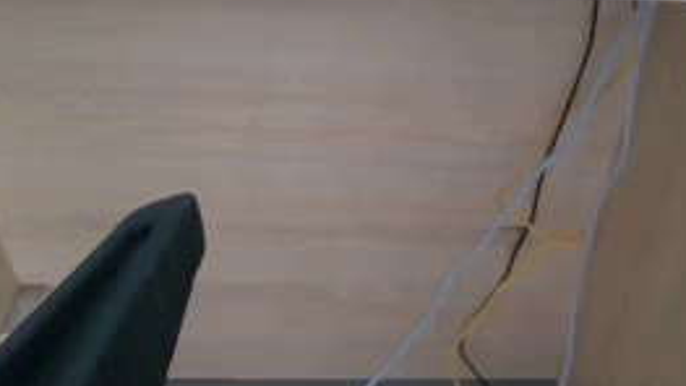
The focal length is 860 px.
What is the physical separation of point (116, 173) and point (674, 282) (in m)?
0.668

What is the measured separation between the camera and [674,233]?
79.2cm

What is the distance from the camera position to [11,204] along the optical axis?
1142 mm

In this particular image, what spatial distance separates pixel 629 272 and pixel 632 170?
115 millimetres

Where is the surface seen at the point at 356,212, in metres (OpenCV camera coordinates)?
(0.023, 0.027, 1.110)

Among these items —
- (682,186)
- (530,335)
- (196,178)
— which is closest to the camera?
(682,186)

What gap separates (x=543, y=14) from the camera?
900mm

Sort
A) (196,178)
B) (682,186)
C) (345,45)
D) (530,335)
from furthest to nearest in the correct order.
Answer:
(530,335)
(196,178)
(345,45)
(682,186)

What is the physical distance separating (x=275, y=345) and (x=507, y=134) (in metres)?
0.514

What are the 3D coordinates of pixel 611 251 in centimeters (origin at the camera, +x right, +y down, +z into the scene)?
(33.0, 7.2, 101.4)

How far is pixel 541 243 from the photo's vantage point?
1.124 metres

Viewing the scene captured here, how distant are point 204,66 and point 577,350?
626 mm

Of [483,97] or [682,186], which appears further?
[483,97]

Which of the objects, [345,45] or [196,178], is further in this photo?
[196,178]

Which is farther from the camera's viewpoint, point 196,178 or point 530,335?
point 530,335

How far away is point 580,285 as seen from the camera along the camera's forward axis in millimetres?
1162

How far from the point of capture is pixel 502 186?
106.5cm

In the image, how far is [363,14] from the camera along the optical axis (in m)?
0.920

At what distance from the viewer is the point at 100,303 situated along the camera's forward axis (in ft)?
0.374

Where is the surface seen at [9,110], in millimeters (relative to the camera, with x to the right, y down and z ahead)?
(-366, -89, 1042)

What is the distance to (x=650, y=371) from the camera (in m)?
0.851

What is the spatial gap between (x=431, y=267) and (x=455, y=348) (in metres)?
0.182

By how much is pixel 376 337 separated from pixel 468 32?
0.533 m
